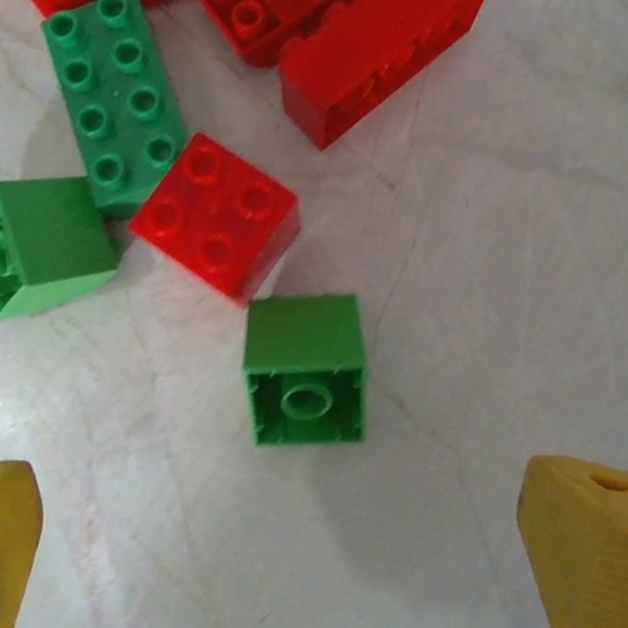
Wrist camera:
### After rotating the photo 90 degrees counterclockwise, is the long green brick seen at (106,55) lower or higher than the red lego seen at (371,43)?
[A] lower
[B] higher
A

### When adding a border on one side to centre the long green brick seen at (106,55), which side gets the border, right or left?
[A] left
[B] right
A

